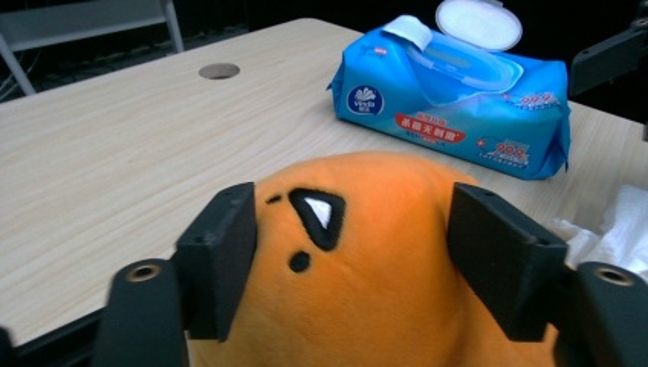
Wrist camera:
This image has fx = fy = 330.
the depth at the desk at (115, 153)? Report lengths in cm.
28.5cm.
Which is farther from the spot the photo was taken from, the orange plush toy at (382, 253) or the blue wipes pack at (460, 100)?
The blue wipes pack.
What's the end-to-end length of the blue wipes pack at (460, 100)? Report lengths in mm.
193mm.
